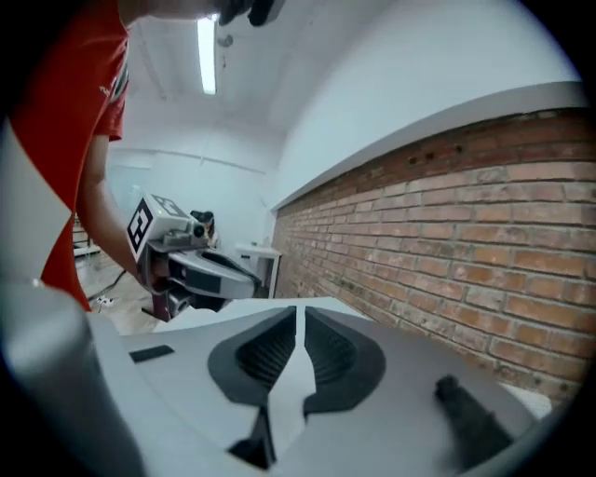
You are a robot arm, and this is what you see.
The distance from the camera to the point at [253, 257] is 102.2in.
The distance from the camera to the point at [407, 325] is 15.3in.
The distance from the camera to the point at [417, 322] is 14.2in.
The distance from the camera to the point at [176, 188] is 81.3in.
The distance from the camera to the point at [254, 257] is 102.5in.
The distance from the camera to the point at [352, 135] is 25.4in.
